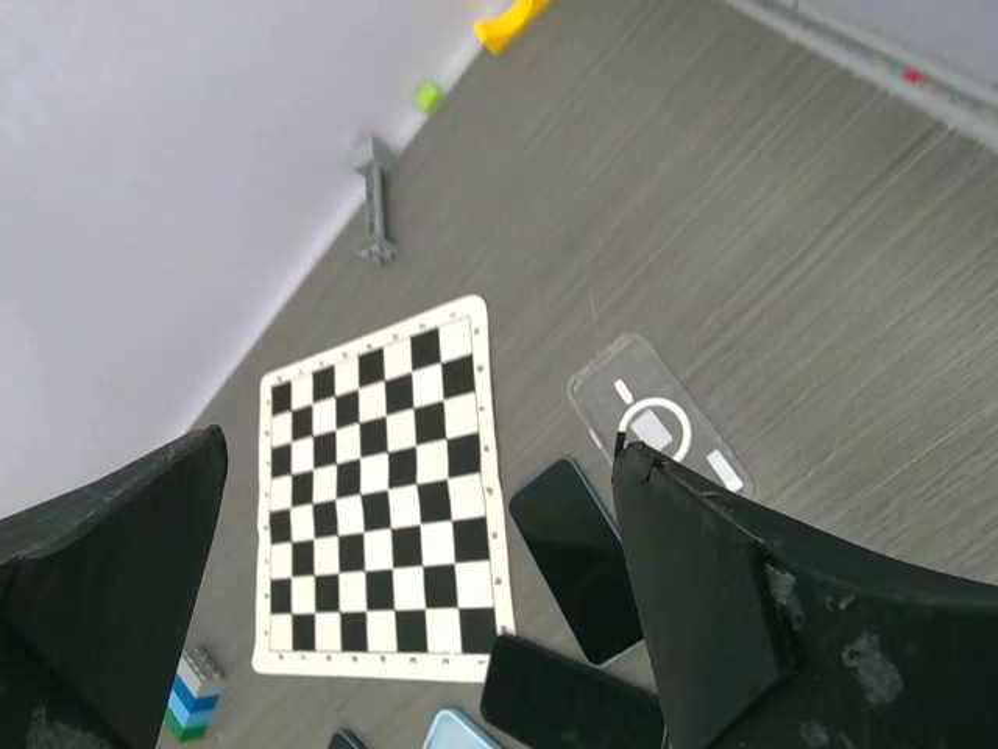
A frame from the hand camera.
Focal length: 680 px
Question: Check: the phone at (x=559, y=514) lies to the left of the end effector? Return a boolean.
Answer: false

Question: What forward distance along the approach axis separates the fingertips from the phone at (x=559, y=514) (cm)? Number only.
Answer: 17

